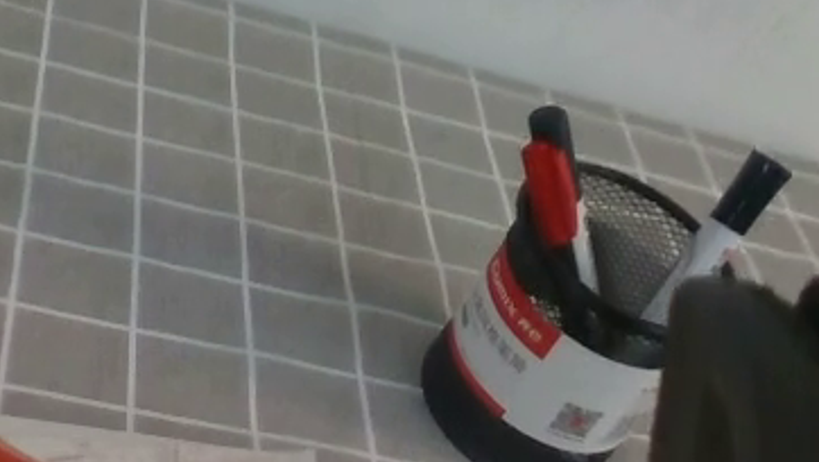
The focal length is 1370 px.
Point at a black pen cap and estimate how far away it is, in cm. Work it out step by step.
Position in the image: (761, 175)
Endpoints: (728, 228), (773, 160)
Size in the image = sqrt((773 - 728)**2 + (228 - 160)**2) = 82 px
Real size ~ 3.1 cm
Distance from the camera = focal length * real size / size in the image = 1370 * 3.1 / 82 = 51.8 cm
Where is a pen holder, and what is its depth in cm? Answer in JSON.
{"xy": [535, 401], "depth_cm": 51.7}
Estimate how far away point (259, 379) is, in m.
0.536
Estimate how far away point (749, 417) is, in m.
0.088
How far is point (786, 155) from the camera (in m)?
0.835
